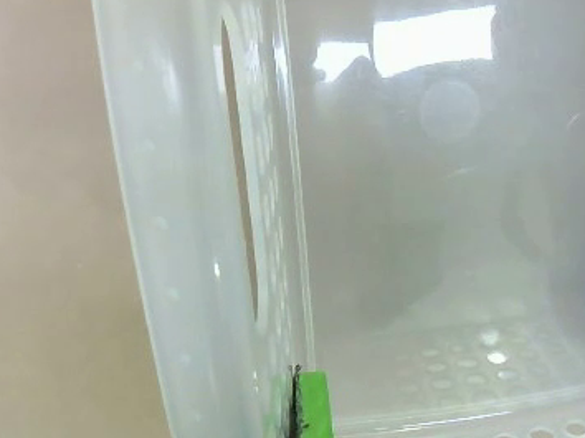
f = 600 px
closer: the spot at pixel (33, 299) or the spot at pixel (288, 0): spot at pixel (288, 0)
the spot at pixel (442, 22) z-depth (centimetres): 15
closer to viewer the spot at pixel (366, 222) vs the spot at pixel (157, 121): spot at pixel (157, 121)
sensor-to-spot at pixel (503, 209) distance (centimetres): 17
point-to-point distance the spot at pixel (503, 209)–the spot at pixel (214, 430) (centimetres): 12
